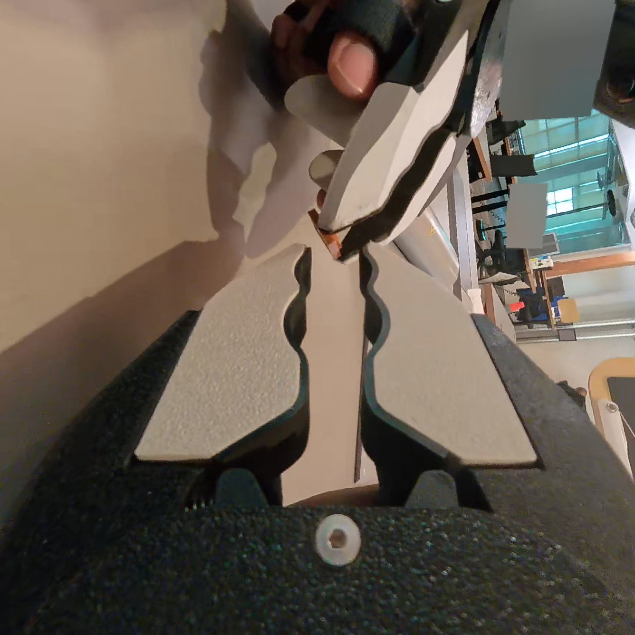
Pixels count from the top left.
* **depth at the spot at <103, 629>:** 0.05 m
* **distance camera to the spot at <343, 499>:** 0.22 m
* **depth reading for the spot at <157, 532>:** 0.05 m
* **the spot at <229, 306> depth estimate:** 0.10 m
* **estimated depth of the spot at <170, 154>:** 0.15 m
